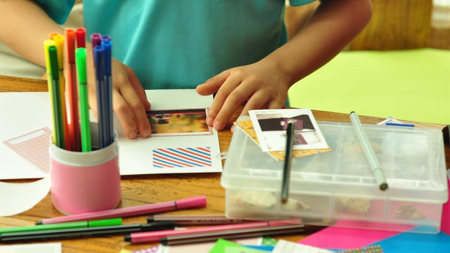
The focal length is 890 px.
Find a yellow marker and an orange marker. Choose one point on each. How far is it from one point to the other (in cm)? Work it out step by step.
Yellow marker: pixel (62, 87), depth: about 80.4 cm
Orange marker: pixel (72, 91), depth: about 81.6 cm
Offset across the image: about 0.8 cm
Depth offset = 81.6 - 80.4 = 1.2 cm
Straight-line distance = sqrt(offset across the image^2 + depth offset^2) = sqrt(0.8^2 + 1.2^2) = 1.4 cm
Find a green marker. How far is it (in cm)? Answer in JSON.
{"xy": [26, 229], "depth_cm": 80.5}
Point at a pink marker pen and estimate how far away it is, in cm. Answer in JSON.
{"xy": [204, 229], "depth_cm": 81.0}
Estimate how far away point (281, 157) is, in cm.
83.8
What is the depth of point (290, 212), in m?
0.818
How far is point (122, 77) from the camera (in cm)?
100.8
